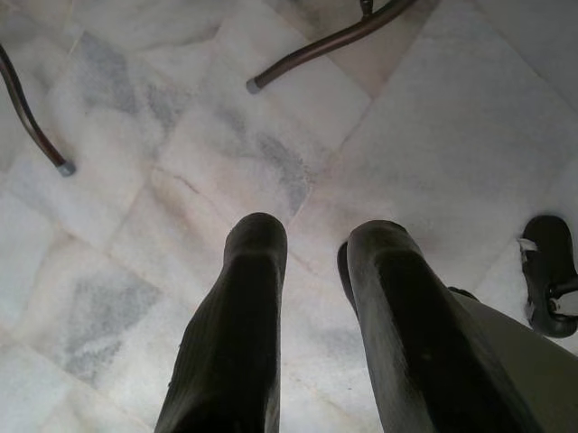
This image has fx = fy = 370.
Pixel column 311, row 94 to pixel column 62, row 183, how far in cm? Round it. Answer: Just about 50 centimeters.
camera to pixel column 62, row 183 distance pls
Report lengths in cm. Round it. Answer: The depth is 70 centimeters.
What's the depth to pixel column 116, row 354 in cm? Round it. Answer: Depth: 69 centimeters.
Distance from pixel column 344, row 131 to pixel column 485, row 34 in cm? Round it. Answer: Estimated: 27 centimeters.
Could you work out the distance between pixel column 311, row 288 and pixel column 147, row 122 in cm? Round it. Answer: It comes to 42 centimeters.
Tell me how far into the scene pixel column 485, row 34 sits, measured from the camera. Report lengths in cm. Round it. Answer: It's 60 centimeters away.
How far into the scene is pixel column 311, row 288, counting from the camera in cm? Round it. Answer: Maybe 64 centimeters.
In this picture, how far from the camera is pixel column 311, row 94 in cm? Round it. Answer: I'd estimate 63 centimeters.
